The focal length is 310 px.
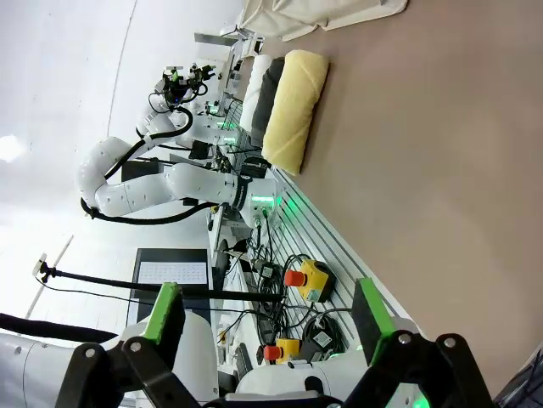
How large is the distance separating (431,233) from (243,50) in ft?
8.667

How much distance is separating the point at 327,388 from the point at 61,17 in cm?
557.8

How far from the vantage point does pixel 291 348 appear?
72.4 cm

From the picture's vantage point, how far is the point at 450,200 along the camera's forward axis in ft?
0.805

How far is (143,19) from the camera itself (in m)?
3.809

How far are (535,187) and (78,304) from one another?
345.2cm

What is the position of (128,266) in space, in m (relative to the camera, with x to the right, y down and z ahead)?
(-1.743, 0.687, 3.428)

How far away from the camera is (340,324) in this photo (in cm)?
61.5

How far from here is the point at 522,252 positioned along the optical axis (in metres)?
0.169

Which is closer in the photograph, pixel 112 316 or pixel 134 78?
pixel 112 316

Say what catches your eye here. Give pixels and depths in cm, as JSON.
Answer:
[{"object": "emergency stop button", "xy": [307, 280], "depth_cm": 66.8}, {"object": "pale yellow towel", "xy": [295, 109], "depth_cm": 51.9}]

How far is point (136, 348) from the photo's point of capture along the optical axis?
0.293ft

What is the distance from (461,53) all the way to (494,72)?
0.163 feet

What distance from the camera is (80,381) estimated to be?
0.071m

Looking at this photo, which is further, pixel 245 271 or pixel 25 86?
pixel 25 86

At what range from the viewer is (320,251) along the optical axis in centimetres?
75.7

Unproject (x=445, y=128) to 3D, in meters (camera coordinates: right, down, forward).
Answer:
(0.166, -0.078, 0.258)

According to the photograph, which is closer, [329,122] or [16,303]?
[329,122]
